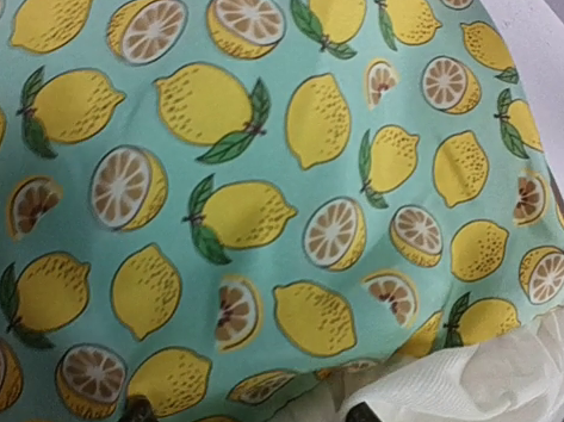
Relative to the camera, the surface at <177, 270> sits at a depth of nine centimetres.
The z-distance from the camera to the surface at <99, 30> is nine centimetres.
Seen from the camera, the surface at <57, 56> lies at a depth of eight centimetres.
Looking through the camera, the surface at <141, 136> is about nine centimetres away.
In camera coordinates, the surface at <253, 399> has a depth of ten centimetres.
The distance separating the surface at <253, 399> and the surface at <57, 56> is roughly ten centimetres.
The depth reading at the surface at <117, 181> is nine centimetres.
